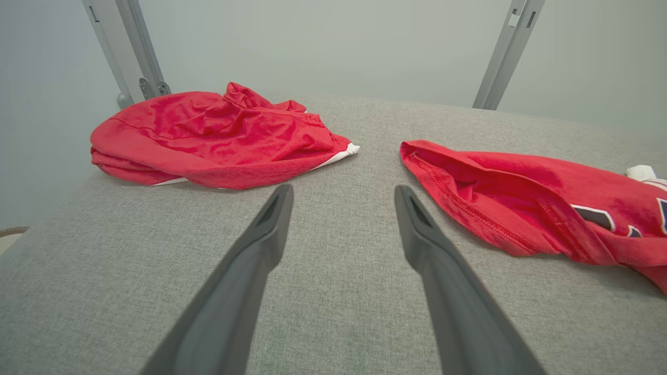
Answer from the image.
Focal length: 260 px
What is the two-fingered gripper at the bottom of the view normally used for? Grasping and holding objects
What depth does the camera see the stitched hem @ (x=458, y=208) at, in centimeters? Number only. 21.4
What is the depth value of the spot at pixel (x=185, y=168), in centimeters? Number only. 23.1
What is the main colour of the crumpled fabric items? The crumpled fabric items are mainly red.
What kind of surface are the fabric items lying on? They are lying on a flat grey surface with a fine, fabric-like texture.
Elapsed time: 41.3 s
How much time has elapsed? 41.3 seconds
Between the spot at pixel (x=279, y=227) and the spot at pixel (x=419, y=142), what's closest to the camera? spot at pixel (x=279, y=227)
